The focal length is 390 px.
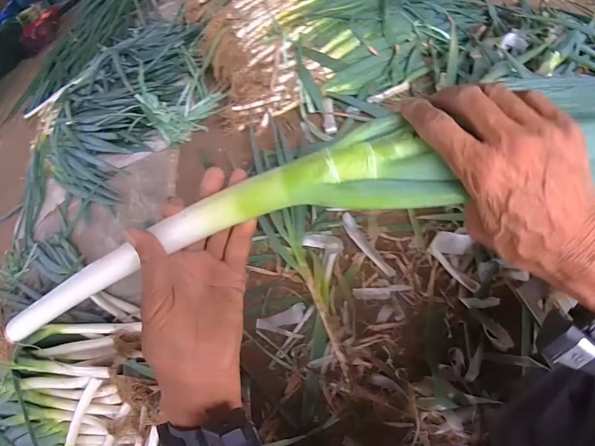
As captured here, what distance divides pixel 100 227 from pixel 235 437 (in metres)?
1.298

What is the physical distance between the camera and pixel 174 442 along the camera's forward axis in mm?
253

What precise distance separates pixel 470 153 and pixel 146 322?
23.3 centimetres

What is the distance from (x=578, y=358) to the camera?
200 millimetres

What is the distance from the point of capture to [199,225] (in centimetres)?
26.7

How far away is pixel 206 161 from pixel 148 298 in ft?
3.460

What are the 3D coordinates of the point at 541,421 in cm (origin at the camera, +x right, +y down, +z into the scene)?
(37.8, 31.0, 46.6)

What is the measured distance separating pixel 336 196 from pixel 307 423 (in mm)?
674

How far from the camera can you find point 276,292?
0.955m

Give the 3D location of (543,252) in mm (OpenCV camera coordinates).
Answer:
(142, 14, 193)

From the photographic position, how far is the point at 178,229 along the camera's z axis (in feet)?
0.888

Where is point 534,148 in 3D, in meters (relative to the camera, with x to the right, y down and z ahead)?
(0.127, -0.046, 0.183)

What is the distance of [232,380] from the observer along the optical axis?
0.267 m

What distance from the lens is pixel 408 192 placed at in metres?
0.236

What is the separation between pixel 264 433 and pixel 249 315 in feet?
0.968

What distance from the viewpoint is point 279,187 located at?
25.5 cm

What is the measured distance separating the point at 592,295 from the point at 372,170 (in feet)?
0.524

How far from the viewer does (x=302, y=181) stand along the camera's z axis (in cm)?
25.1
